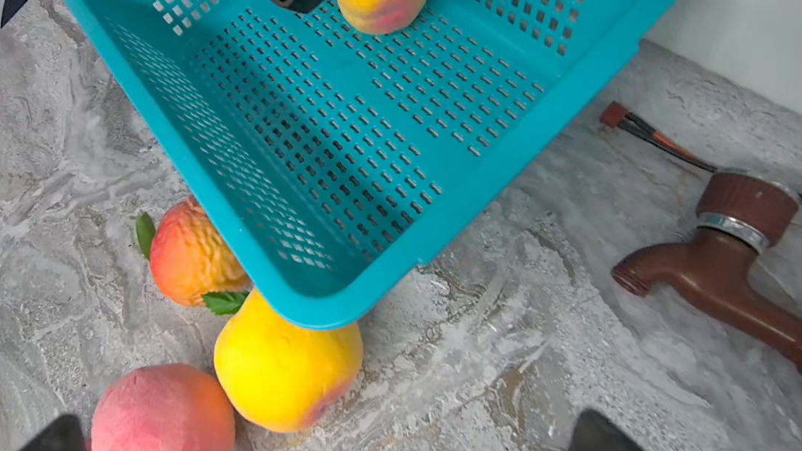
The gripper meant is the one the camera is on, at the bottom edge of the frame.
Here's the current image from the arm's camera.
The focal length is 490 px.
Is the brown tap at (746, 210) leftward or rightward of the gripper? right
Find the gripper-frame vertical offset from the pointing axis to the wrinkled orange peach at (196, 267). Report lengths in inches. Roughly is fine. down by 4 inches
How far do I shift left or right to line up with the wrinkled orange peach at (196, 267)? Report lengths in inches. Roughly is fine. left by 3 inches
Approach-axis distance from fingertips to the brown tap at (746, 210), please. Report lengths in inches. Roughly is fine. 6 inches
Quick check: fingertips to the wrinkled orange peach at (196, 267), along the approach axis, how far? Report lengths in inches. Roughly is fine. 7 inches
